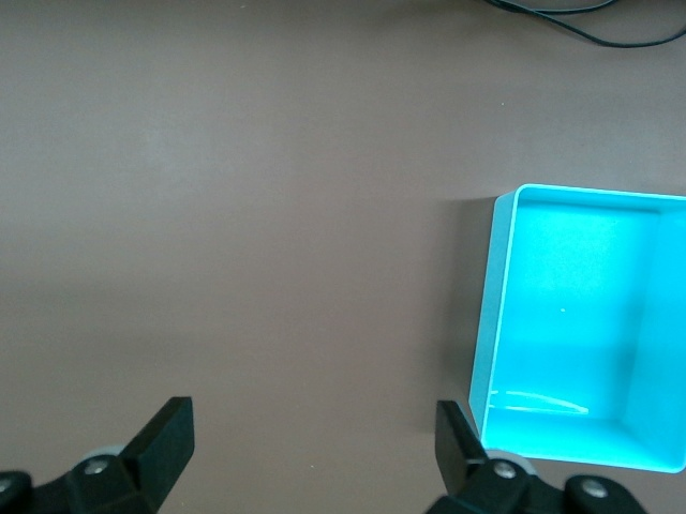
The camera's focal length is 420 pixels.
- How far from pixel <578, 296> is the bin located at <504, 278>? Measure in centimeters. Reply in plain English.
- Close to 17 centimeters.
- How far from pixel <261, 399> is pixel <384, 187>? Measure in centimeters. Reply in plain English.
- Close to 35 centimeters.
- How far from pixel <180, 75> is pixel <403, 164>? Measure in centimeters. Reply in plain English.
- Close to 33 centimeters.
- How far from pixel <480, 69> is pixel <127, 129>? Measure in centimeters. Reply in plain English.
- Close to 49 centimeters.
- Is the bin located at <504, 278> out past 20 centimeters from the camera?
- yes
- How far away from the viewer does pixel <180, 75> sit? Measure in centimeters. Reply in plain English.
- 56 centimeters.
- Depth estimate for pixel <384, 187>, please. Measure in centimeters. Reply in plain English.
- The depth is 56 centimeters.
